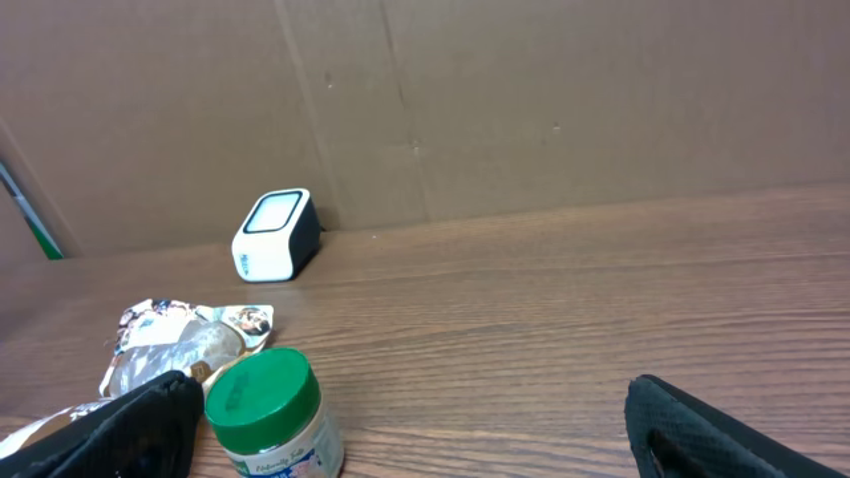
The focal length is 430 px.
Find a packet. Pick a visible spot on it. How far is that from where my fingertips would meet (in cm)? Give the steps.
Where the fingertips would meet: pixel (420, 395), depth ≈ 9.5 cm
Packet: pixel (178, 336), depth ≈ 40.0 cm
Forward = object depth − fingertip depth = 40.0 − 9.5 = 30.5 cm
Right of the fingertips ≈ -22.7 cm
Down from the fingertips ≈ 5.8 cm
Total distance = √(forward² + right² + down²) = √(30.5² + (-22.7)² + 5.8²) = 38.5 cm
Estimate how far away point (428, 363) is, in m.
0.380
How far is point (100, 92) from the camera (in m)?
0.702
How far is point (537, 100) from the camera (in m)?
0.550
